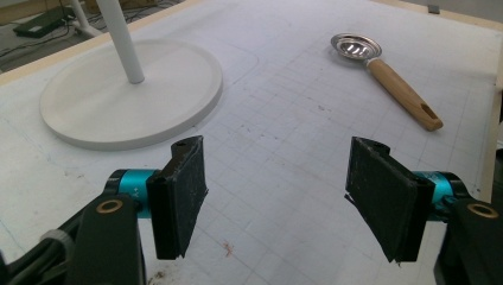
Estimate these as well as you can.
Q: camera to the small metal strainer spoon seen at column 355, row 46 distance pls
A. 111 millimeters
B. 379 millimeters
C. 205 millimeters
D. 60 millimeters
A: B.
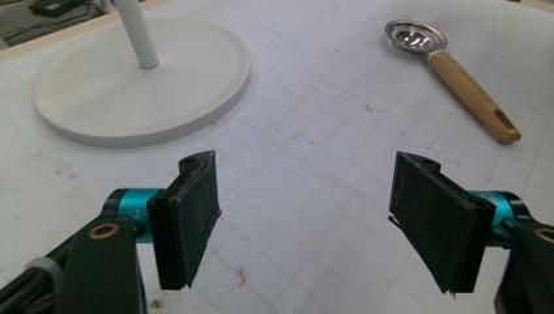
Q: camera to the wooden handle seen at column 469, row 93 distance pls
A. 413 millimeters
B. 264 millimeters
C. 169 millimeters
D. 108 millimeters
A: B.
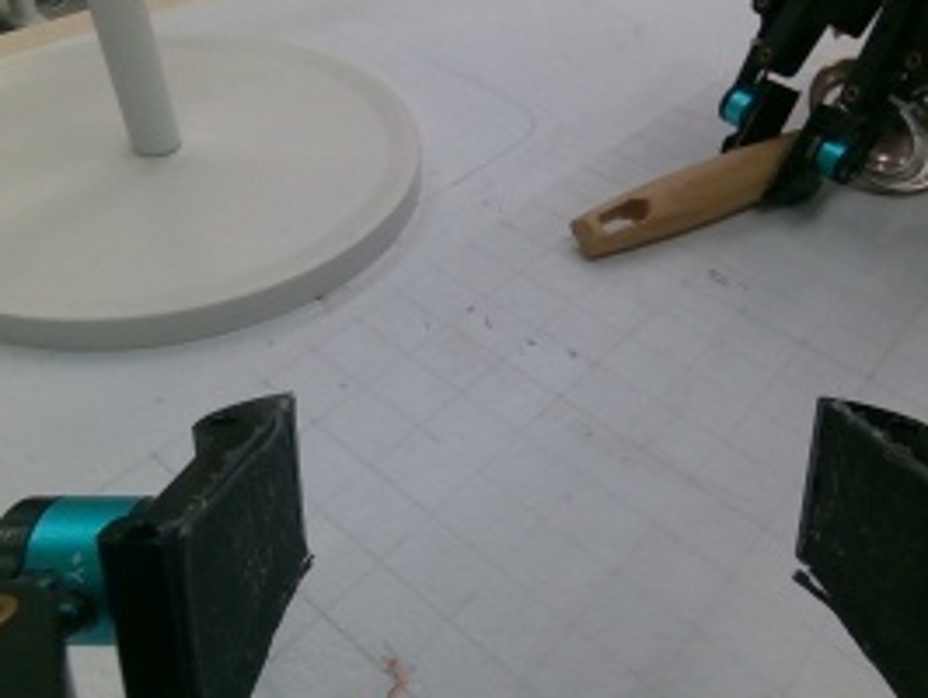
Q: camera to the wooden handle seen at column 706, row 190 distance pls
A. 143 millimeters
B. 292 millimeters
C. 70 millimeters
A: B.
